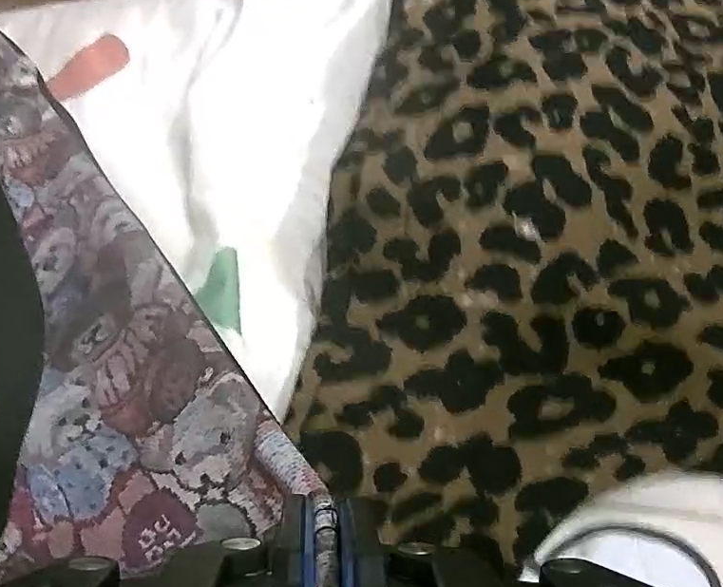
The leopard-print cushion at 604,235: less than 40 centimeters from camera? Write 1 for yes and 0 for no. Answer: 1
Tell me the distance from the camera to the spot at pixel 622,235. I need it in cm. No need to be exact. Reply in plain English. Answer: Approximately 24 centimeters.
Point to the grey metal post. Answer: I can't answer that: there isn't a grey metal post in the photo.
